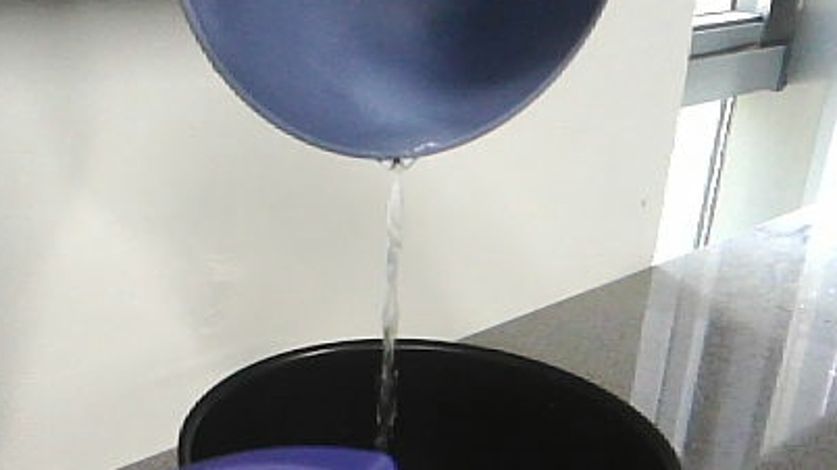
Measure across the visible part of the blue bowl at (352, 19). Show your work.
Actual size ≈ 13.1 cm
Edge pixels: (194, 31), (588, 31)
Size in the image = 588 - 194 = 394 px
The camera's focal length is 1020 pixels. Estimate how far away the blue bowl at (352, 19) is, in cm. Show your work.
Depth = focal length × actual size / size in the image = 1020 × 13.1 / 394 = 33.9 cm
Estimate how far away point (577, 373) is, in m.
0.732
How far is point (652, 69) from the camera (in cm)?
81.2
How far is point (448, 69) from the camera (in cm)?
36.8
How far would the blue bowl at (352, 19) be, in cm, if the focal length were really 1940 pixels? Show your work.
Depth = focal length × actual size / size in the image = 1940 × 13.1 / 394 = 64.5 cm
